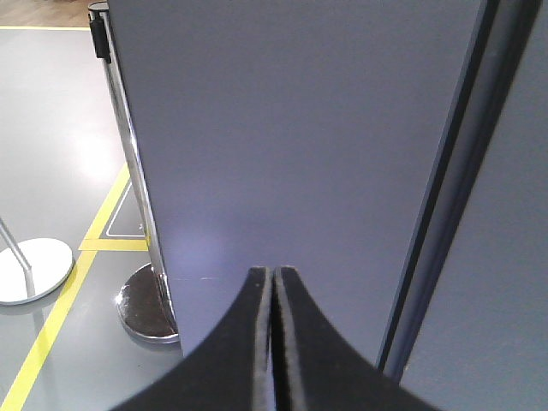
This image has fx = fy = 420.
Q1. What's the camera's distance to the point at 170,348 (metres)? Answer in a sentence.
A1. The point at 170,348 appears at a camera distance of 1.204 m.

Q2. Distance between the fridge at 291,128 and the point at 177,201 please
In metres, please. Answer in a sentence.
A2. Measured in 3D, the distance from the fridge at 291,128 to the point at 177,201 is 0.189 m.

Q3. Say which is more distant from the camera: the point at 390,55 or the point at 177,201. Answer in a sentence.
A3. Of the two, the point at 390,55 and the point at 177,201, the farther is the point at 177,201.

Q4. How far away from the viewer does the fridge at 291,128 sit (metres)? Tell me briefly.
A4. The fridge at 291,128 sits 0.501 m from the camera.

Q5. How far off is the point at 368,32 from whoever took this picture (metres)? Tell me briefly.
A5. The depth of the point at 368,32 is 0.432 m.

